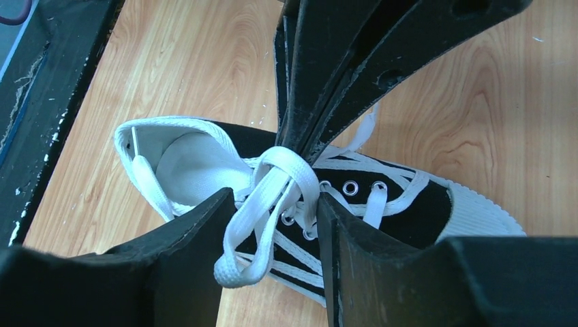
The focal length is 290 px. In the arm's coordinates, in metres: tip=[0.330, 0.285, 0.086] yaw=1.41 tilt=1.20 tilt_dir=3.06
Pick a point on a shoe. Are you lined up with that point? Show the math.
Shoe: at (189, 156)
Spot straight below the gripper: (274, 197)
Error right in the picture ≈ -0.069 m
Error up in the picture ≈ 0.038 m
Picture right, in the arm's axes = (cos(yaw), sin(yaw)) = (cos(1.41), sin(1.41)) = (0.160, 0.987)
Picture up, in the arm's axes = (-sin(yaw), cos(yaw)) = (-0.987, 0.160)
Move = error right × picture right + error up × picture up = -0.069 × (0.160, 0.987) + 0.038 × (-0.987, 0.160) = (-0.049, -0.062) m
New position = tip + move = (0.330, 0.285) + (-0.049, -0.062) = (0.281, 0.223) m
Distance to move = √((-0.049)² + (-0.062)²) = 0.079 m
Lined up (within 0.02 m)? 0.079 ≥ 0.02, so no
